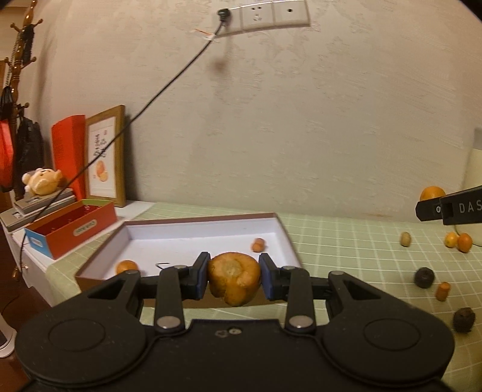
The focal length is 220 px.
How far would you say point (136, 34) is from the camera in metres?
0.561

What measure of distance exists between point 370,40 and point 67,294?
816 millimetres

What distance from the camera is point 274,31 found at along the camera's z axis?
43.6 centimetres

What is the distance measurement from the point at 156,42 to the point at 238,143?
1.460 ft

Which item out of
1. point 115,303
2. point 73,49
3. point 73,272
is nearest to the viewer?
point 115,303

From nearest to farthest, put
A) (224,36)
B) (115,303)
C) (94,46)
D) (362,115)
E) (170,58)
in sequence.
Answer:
(115,303)
(362,115)
(224,36)
(170,58)
(94,46)

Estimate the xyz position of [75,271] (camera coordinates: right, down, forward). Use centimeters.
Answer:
(-30.4, 12.8, 33.0)

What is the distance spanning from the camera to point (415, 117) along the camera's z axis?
37.8 centimetres

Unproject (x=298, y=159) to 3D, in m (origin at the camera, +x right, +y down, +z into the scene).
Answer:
(0.151, -0.107, 0.529)

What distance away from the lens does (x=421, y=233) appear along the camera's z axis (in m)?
0.383

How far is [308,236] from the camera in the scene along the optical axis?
43.8 cm

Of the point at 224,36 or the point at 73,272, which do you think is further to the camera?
the point at 224,36

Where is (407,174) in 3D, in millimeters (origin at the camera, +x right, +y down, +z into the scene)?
(420, -71, 430)

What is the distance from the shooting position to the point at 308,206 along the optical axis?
0.554 m

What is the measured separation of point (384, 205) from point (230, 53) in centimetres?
55.6

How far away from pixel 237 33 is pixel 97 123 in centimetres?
59.4

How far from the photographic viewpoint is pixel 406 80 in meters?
0.356

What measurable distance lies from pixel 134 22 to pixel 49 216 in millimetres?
714

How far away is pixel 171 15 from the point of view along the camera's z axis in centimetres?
49.9

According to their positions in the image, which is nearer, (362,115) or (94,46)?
(362,115)

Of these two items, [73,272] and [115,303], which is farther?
[73,272]

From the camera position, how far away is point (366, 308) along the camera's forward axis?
60 millimetres

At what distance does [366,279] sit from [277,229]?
0.197 metres
